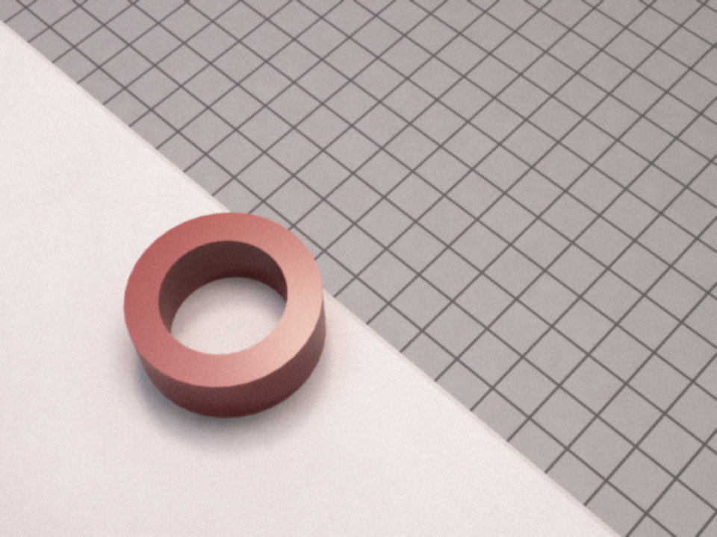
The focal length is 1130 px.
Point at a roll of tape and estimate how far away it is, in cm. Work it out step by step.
Position in the image: (207, 262)
Opposite edges: (190, 219), (266, 409)
Span in the image = sqrt((266 - 190)^2 + (409 - 219)^2) = 205 px
Actual span ≈ 5.2 cm
Depth = focal length * actual span / span in the image = 1130 * 5.2 / 205 = 28.7 cm
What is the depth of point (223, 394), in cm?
27.0
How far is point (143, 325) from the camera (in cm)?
27.5
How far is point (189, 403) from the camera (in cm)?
27.9
